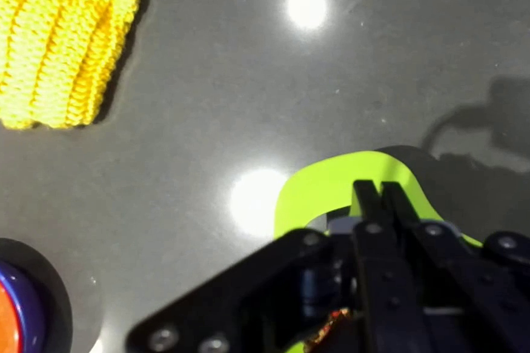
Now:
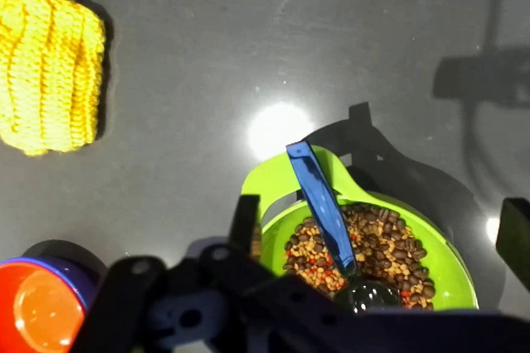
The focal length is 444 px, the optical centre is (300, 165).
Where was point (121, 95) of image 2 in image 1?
[138, 77]
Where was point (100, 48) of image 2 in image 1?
[129, 17]
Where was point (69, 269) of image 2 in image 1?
[17, 279]
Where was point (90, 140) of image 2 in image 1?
[88, 121]
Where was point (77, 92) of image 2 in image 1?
[89, 60]
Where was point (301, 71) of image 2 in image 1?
[359, 81]
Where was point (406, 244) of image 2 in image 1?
hidden
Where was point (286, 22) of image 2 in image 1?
[352, 25]
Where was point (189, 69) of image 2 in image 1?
[227, 60]
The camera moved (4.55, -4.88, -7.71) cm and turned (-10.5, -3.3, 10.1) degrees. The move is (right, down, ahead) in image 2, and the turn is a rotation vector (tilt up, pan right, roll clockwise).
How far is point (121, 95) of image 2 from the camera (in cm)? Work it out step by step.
In image 1: (138, 77)
Lens distortion: small
Without the rotation = (138, 77) rotated by (10.5, 3.3, -10.1) degrees = (139, 21)
Parallax in y = 21 - 95 = -74 px
Pixels from centre = 21 - 165 = -144 px
Depth = (focal length * move down - pixels from centre * move ahead) / parallax = (444 * (-4.88) - (-144) * (-7.71)) / (-74) = (-2166.72 - 1110.24) / (-74) = -3276.96 / (-74) = 44.3 cm
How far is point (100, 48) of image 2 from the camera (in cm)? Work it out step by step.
In image 1: (129, 17)
Lens distortion: small
Without the rotation = (129, 17) rotated by (10.5, 3.3, -10.1) degrees = (114, -42)
Parallax in y = -42 - 48 = -90 px
Pixels from centre = -42 - 165 = -207 px
Depth = (focal length * move down - pixels from centre * move ahead) / parallax = (444 * (-4.88) - (-207) * (-7.71)) / (-90) = (-2166.72 - 1595.97) / (-90) = -3762.69 / (-90) = 41.8 cm
